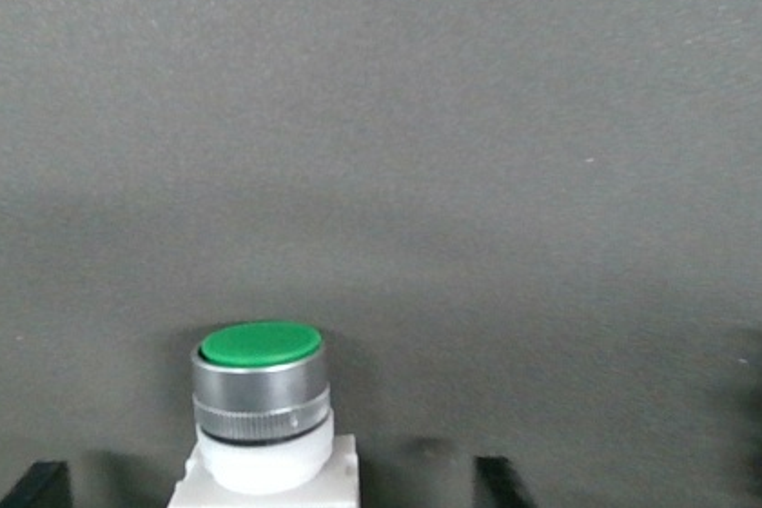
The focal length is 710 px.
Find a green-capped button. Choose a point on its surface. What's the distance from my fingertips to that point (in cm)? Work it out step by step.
Where the fingertips would meet: pixel (275, 507), depth ~ 16.4 cm
Green-capped button: pixel (254, 343), depth ~ 14.2 cm
Ahead = object depth - fingertip depth = 14.2 - 16.4 = -2.2 cm
Right of the fingertips ~ -0.3 cm
Down from the fingertips ~ -4.2 cm
Straight-line distance = sqrt(ahead**2 + right**2 + down**2) = sqrt((-2.2)**2 + (-0.3)**2 + (-4.2)**2) = 4.8 cm
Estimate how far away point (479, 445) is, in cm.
15.9
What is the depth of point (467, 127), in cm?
14.7
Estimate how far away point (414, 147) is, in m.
0.148
